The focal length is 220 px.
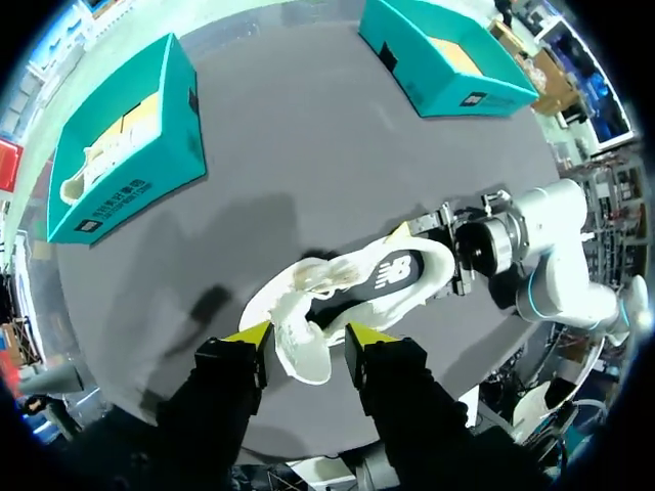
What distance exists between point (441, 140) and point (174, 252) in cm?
52.3

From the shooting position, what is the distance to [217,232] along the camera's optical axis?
310 mm

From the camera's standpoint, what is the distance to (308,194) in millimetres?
319

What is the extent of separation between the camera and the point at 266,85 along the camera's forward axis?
31.8cm

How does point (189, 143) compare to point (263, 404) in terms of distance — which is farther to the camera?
point (263, 404)

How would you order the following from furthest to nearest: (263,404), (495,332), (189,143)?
(495,332) > (263,404) > (189,143)

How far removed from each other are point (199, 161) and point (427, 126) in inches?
16.08

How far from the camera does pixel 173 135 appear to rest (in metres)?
0.20

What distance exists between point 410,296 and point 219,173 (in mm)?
336

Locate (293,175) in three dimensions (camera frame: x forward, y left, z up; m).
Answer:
(0.318, 0.040, 0.105)

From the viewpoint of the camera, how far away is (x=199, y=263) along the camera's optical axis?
1.005 ft

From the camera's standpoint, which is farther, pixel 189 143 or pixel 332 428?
pixel 332 428

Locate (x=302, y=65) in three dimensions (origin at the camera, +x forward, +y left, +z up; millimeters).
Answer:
(323, 35, 356)

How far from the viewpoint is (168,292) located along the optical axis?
30.1cm

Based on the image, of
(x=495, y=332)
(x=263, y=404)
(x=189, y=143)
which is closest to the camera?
(x=189, y=143)

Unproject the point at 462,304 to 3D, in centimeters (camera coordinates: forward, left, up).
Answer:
(33.0, -26.5, -11.2)

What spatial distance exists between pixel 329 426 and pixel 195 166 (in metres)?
0.52

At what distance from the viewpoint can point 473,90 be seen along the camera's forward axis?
0.23 metres

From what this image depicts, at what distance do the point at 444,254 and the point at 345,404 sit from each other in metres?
0.31

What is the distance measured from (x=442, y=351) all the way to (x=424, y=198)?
285mm

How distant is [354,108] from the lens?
326 mm

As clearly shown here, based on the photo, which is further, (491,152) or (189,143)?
(491,152)

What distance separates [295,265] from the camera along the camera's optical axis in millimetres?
305
